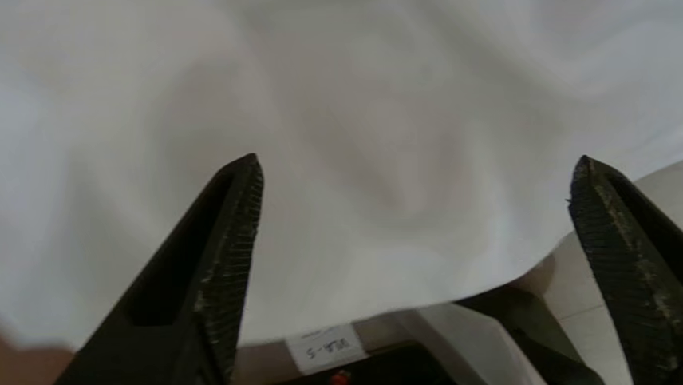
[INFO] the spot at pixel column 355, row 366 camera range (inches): 27
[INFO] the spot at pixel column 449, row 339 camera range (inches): 24
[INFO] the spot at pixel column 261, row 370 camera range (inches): 30
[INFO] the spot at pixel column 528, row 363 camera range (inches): 24
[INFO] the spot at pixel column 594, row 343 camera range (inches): 32
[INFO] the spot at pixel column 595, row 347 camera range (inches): 32
